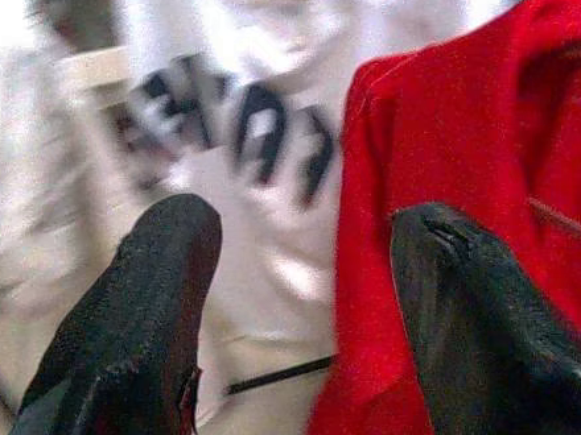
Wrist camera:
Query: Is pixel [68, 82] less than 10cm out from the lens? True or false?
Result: false
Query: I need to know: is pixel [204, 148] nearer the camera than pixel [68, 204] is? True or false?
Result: false
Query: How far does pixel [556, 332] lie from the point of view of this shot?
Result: 6.5cm
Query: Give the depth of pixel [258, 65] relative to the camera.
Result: 48.1cm
